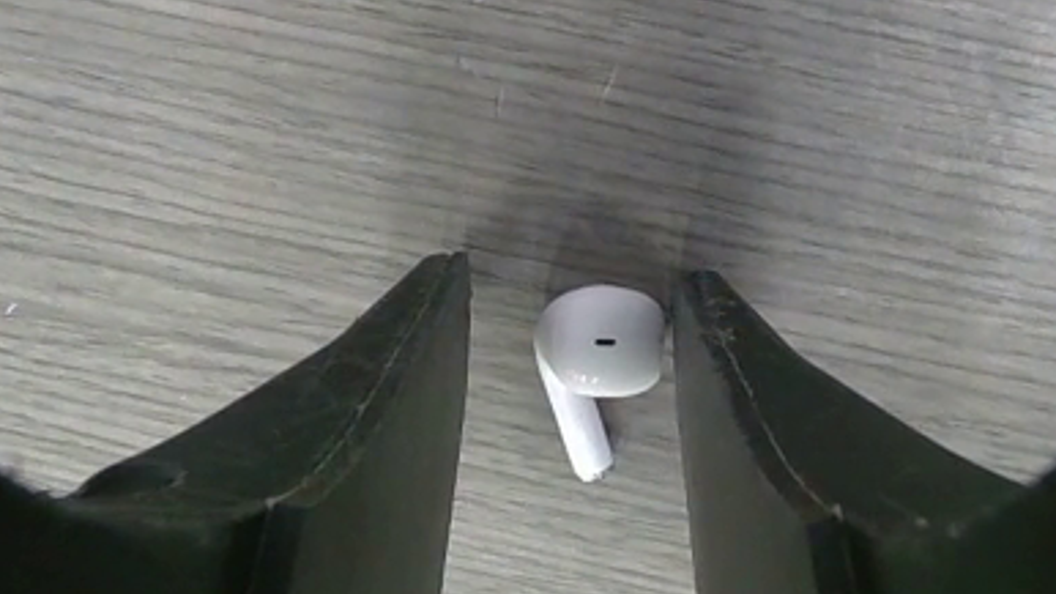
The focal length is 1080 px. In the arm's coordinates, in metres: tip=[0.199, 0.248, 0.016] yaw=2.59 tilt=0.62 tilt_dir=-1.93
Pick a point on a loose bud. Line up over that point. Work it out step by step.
Loose bud: pixel (597, 340)
Where the gripper would land: (566, 300)
Offset right in the picture ≈ 0.005 m
Offset up in the picture ≈ -0.004 m
Picture right, in the arm's axes = (cos(yaw), sin(yaw)) = (cos(2.59), sin(2.59)) = (-0.852, 0.524)
Picture up, in the arm's axes = (-sin(yaw), cos(yaw)) = (-0.524, -0.852)
Move = offset right × picture right + offset up × picture up = 0.005 × (-0.852, 0.524) + (-0.004) × (-0.524, -0.852) = (-0.002, 0.006) m
New position = tip + move = (0.199, 0.248) + (-0.002, 0.006) = (0.197, 0.254) m
Distance to move = √((-0.002)² + 0.006²) = 0.006 m
Lined up before the move (within 0.02 m)? 0.006 < 0.02, so yes
